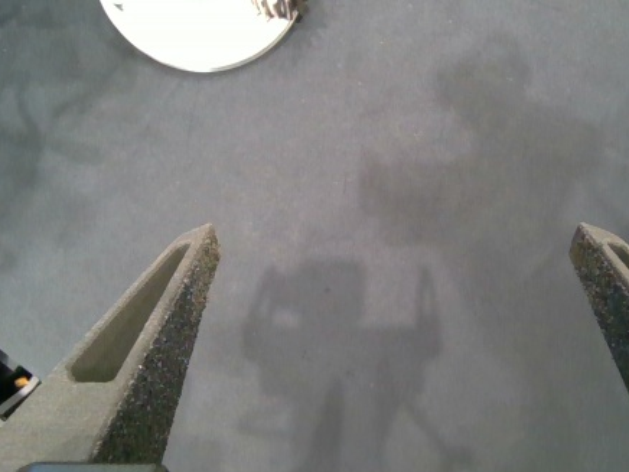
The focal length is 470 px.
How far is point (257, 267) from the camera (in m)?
0.31
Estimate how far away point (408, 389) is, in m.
0.32
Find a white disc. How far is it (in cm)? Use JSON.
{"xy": [198, 35], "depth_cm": 30.2}
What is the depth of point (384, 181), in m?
0.31
